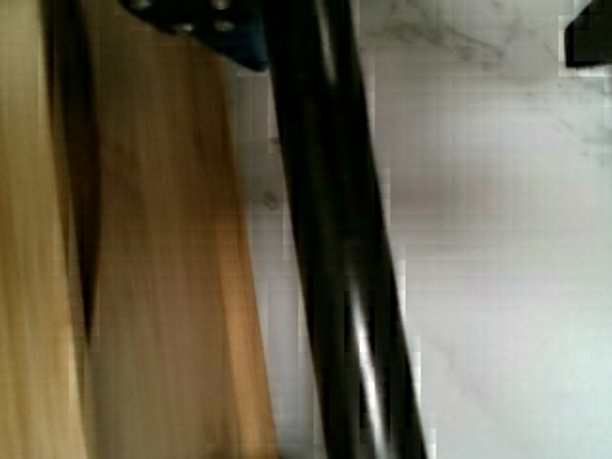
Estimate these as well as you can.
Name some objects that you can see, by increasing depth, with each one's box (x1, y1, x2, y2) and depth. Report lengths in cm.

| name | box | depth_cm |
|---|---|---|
| black metal tube | [262, 0, 426, 459] | 12.3 |
| wooden board | [82, 0, 275, 459] | 14.7 |

